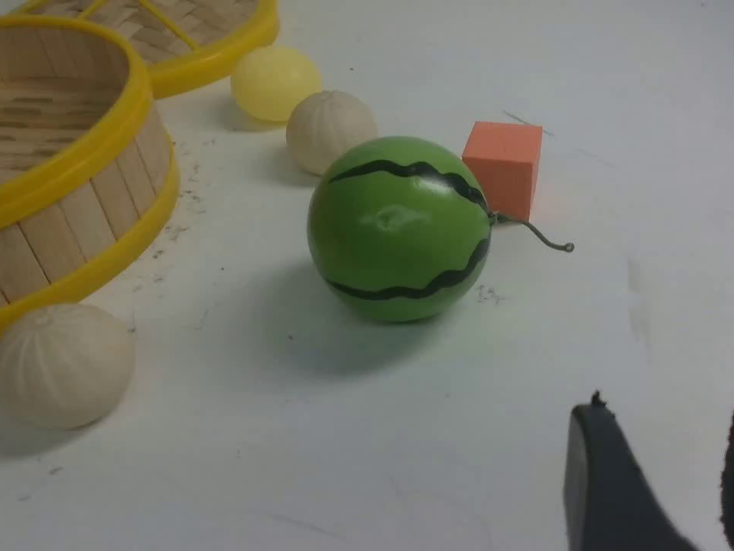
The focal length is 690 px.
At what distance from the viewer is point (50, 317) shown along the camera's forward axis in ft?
0.874

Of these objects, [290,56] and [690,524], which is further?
[290,56]

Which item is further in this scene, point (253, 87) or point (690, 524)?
point (253, 87)

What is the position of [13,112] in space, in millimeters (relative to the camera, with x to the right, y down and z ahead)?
(-205, -94, 416)

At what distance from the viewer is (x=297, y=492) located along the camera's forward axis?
0.244 meters

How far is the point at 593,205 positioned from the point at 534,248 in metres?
0.044

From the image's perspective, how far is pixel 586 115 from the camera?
403 mm

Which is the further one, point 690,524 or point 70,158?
point 70,158

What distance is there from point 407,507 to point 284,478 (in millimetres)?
46

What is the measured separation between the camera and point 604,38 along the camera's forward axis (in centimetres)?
47.1

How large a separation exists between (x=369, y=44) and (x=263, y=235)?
0.214 meters

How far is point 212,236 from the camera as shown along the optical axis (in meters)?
0.355

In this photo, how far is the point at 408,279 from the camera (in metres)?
0.257

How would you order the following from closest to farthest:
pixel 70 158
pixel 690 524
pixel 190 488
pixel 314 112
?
pixel 690 524 < pixel 190 488 < pixel 70 158 < pixel 314 112

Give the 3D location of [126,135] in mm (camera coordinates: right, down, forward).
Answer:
(-110, -64, 325)

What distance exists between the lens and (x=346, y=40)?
507 millimetres

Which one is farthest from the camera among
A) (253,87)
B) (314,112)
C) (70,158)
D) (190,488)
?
(253,87)

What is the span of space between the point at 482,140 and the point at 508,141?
0.013m

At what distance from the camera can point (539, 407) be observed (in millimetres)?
258

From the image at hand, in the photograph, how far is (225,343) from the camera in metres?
0.299

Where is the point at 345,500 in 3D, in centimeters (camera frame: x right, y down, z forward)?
(-0.7, 7.8, 23.9)

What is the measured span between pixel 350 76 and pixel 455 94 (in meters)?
0.076

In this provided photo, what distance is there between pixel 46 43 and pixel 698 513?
16.30 inches
